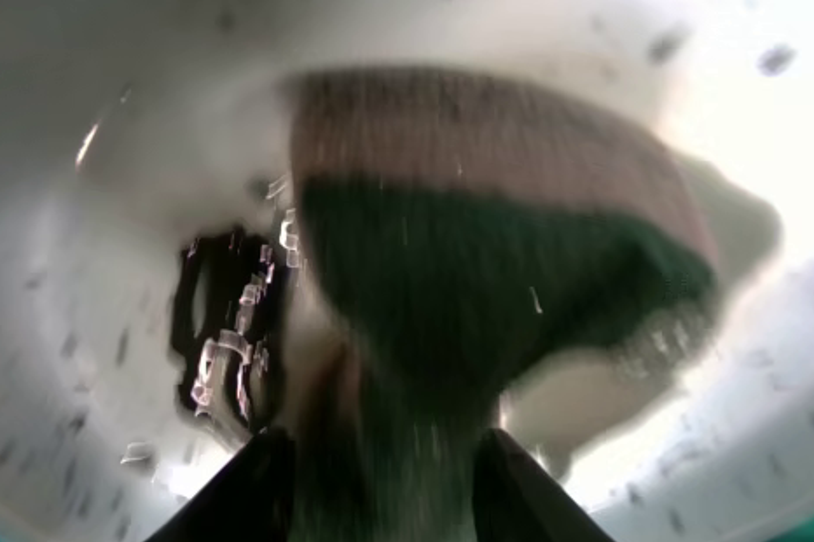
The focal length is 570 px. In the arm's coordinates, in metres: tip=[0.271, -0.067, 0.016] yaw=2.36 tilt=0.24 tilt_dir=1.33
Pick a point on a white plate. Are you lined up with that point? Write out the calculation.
White plate: pixel (77, 137)
Spot straight below the gripper: (378, 454)
Offset right in the picture ≈ -0.037 m
Offset up in the picture ≈ 0.052 m
Picture right, in the arm's axes = (cos(yaw), sin(yaw)) = (cos(2.36), sin(2.36)) = (-0.710, 0.704)
Picture up, in the arm's axes = (-sin(yaw), cos(yaw)) = (-0.704, -0.710)
Move = offset right * picture right + offset up * picture up = -0.037 * (-0.710, 0.704) + 0.052 * (-0.704, -0.710) = (-0.010, -0.063) m
New position = tip + move = (0.271, -0.067) + (-0.010, -0.063) = (0.261, -0.130) m
Length of the move = sqrt((-0.010)^2 + (-0.063)^2) = 0.064 m
Lined up (within 0.02 m)? 0.064 >= 0.02, so no
